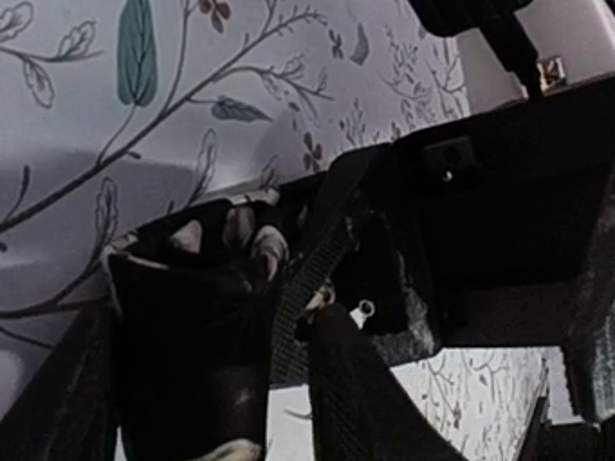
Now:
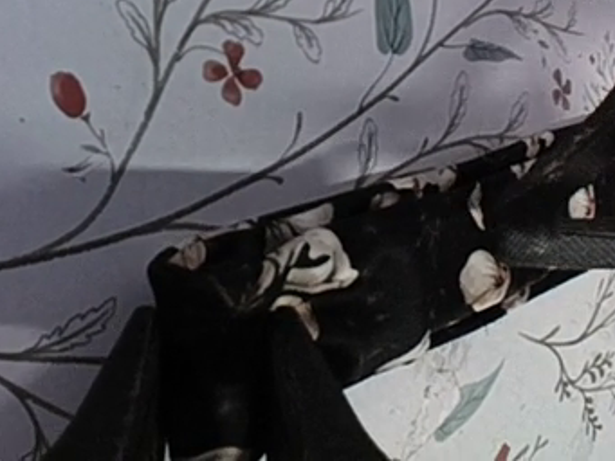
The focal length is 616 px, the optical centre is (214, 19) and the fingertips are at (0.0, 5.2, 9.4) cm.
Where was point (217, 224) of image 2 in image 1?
out of view
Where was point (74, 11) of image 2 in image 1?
out of view
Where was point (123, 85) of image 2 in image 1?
out of view
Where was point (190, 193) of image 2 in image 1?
out of view
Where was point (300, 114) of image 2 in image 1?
[27, 168]
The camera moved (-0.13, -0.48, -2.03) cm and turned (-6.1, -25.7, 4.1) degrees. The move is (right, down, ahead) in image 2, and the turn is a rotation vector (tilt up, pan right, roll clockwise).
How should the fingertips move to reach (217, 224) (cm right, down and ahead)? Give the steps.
Match in image 1: out of view, so can't triangulate
Depth by eye: about 11.0 cm
Right of the camera = (x - centre x) * depth / focal length = (217 - 214) * 11.0 / 616 = 0.1 cm
Down from the camera = (y - centre y) * depth / focal length = (224 - 19) * 11.0 / 616 = 3.7 cm
Offset = (right, down, depth) - fingertips = (0.1, 3.7, 11.0) - (0.0, 5.2, 9.4) = (0.1, -1.5, 1.6) cm
Between the fingers? no
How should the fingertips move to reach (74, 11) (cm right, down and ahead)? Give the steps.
Match in image 1: out of view, so can't triangulate
Depth by eye: about 10.5 cm
Right of the camera = (x - centre x) * depth / focal length = (74 - 214) * 10.5 / 616 = -2.4 cm
Down from the camera = (y - centre y) * depth / focal length = (11 - 19) * 10.5 / 616 = -0.1 cm
Offset = (right, down, depth) - fingertips = (-2.4, -0.1, 10.5) - (0.0, 5.2, 9.4) = (-2.4, -5.3, 1.1) cm
Between the fingers? no
